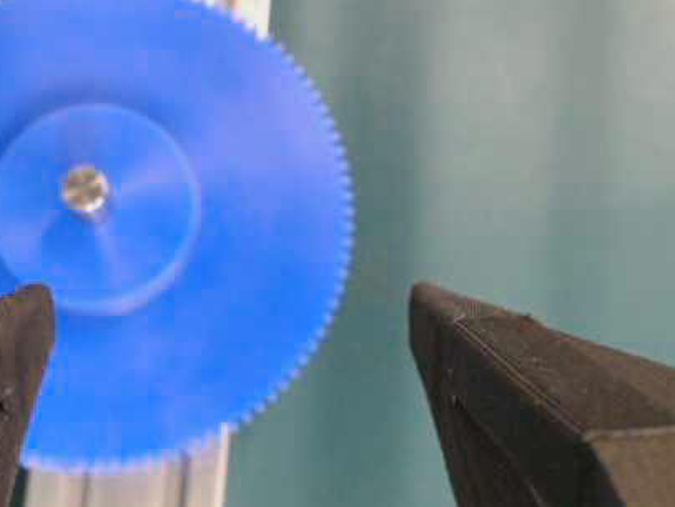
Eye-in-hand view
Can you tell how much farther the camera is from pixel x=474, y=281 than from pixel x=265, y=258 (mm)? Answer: 61mm
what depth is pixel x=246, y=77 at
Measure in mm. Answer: 319mm
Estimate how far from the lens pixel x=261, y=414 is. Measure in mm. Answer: 351mm
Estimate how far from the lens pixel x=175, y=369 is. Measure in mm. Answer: 300mm
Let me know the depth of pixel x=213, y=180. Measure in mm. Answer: 310mm
